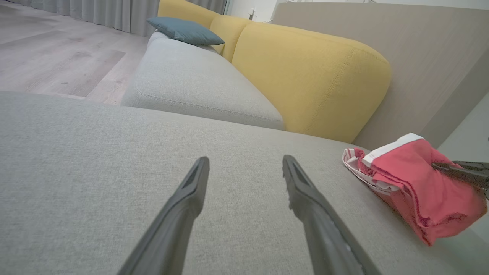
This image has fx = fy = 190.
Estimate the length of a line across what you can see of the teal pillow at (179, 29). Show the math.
Physical size ≈ 66.2 cm
Endpoints: (147, 20), (224, 42)
Apparent size = √((224 - 147)² + (42 - 20)²) = 80 px
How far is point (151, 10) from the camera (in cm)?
289.9
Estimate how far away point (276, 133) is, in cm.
46.9
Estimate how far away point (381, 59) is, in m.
0.645
